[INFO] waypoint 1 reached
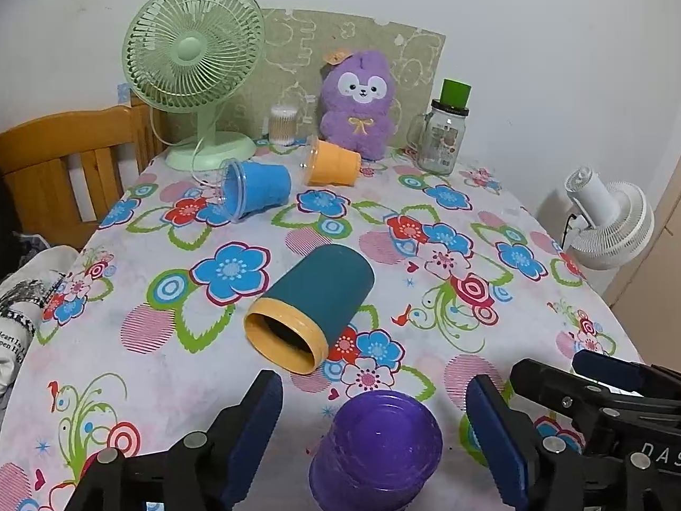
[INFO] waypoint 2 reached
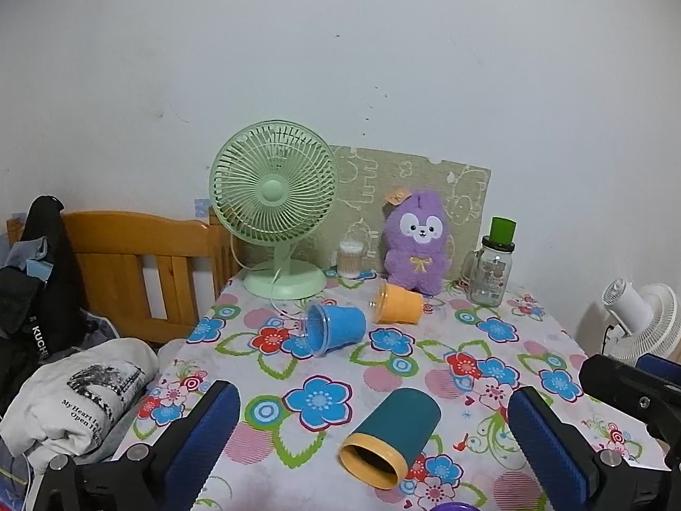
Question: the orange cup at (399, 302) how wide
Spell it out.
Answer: eighty-six millimetres

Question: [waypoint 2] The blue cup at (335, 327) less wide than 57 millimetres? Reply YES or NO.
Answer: NO

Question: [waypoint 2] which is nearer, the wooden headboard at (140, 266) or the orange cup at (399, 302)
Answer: the orange cup

